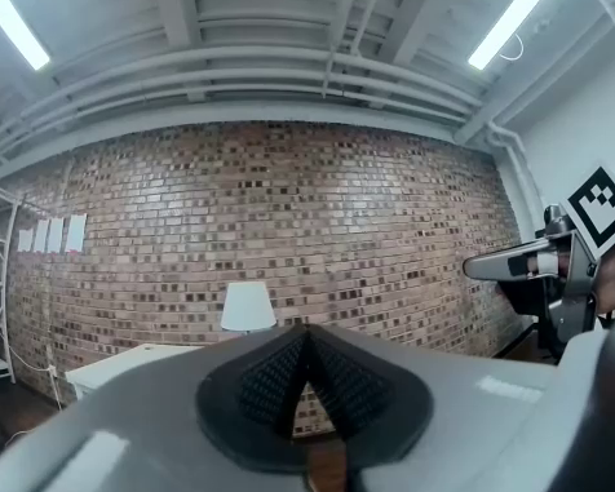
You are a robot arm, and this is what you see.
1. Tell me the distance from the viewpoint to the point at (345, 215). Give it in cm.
About 132.5cm from the camera.
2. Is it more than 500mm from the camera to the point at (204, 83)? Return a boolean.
true
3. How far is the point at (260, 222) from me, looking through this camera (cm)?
Roughly 121.0cm from the viewpoint.
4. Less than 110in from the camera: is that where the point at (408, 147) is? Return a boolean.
true
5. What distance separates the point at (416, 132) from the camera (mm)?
1662mm, roughly.
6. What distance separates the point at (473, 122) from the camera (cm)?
The depth is 151.5cm.
